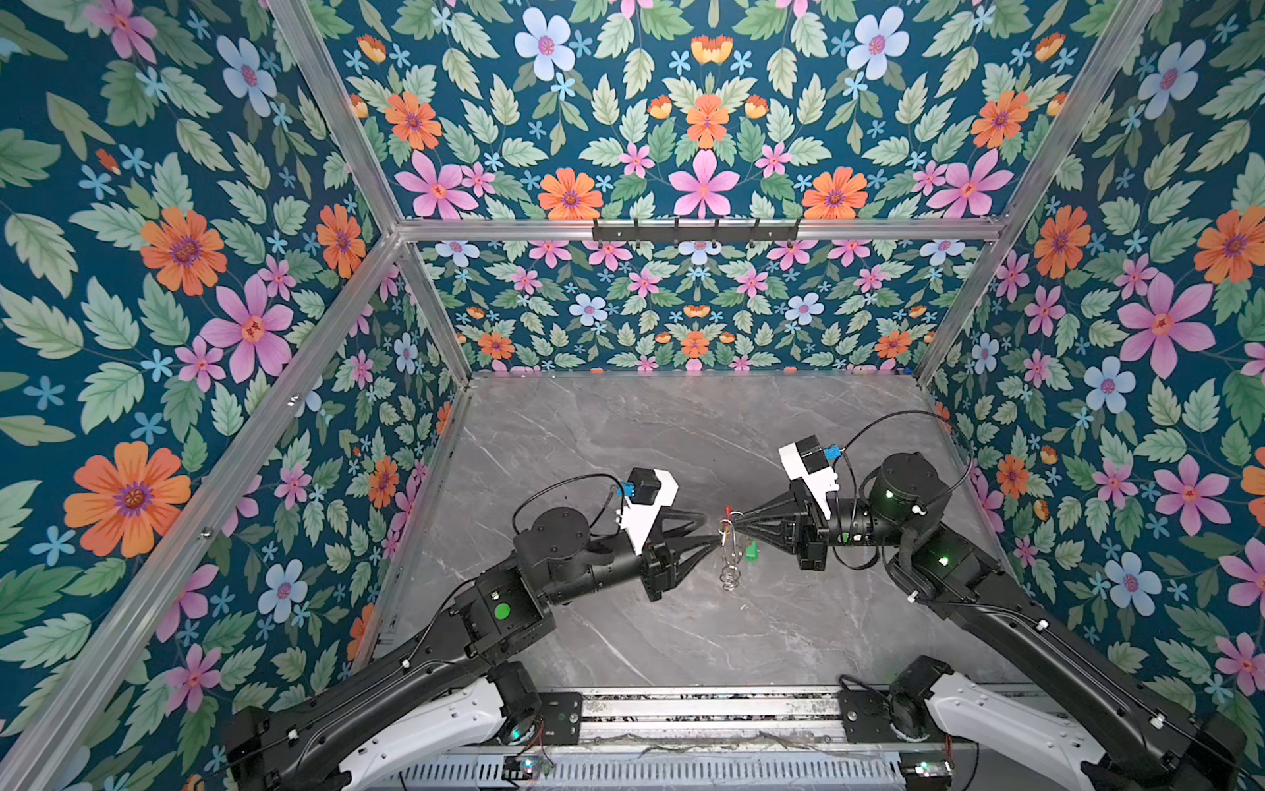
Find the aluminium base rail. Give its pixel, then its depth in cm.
(780, 717), 77.1 cm
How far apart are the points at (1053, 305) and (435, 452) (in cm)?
130.2
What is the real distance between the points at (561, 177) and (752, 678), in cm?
93.8
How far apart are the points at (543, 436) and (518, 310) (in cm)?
29.7
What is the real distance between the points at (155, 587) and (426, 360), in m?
0.699
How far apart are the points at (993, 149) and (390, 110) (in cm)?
103.4
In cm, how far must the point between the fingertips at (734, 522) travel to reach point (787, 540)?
6.6
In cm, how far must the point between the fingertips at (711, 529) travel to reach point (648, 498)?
12.0
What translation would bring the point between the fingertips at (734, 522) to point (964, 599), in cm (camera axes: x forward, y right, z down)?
-10.4, 21.8, 5.6
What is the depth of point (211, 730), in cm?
59.5
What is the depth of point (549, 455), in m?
1.082
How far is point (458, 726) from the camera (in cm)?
58.4
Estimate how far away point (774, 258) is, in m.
1.023
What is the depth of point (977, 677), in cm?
64.7
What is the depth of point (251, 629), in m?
0.661
